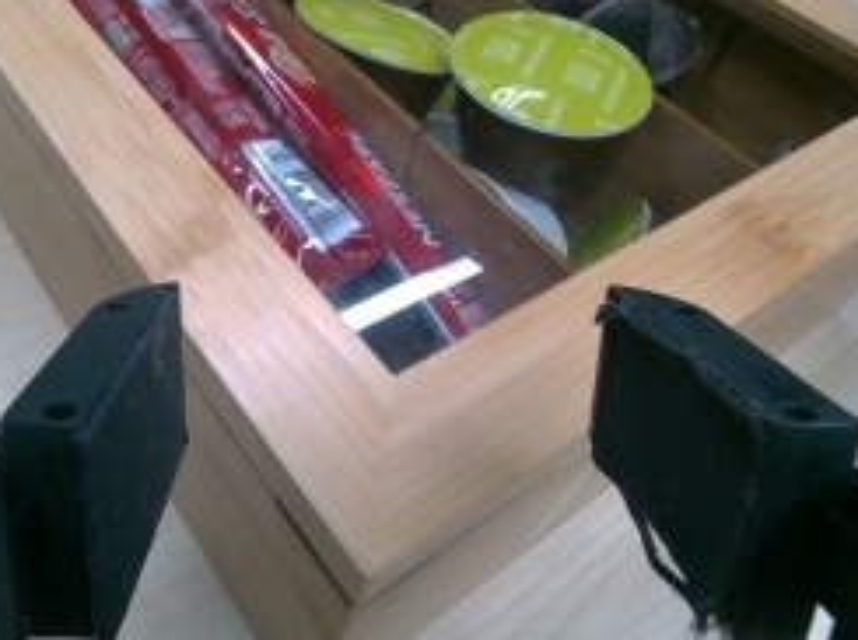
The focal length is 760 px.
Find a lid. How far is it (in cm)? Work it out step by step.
Position in the image: (548, 71)
Endpoints: (452, 42), (648, 107)
Size in the image = √((648 - 452)² + (107 - 42)²) = 206 px
Actual size ≈ 5.3 cm
Distance from the camera = focal length · actual size / size in the image = 760 · 5.3 / 206 = 19.6 cm
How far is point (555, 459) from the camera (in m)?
0.122
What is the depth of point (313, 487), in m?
0.111
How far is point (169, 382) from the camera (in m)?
0.093
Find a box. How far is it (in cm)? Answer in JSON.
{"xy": [376, 473], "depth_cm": 11.4}
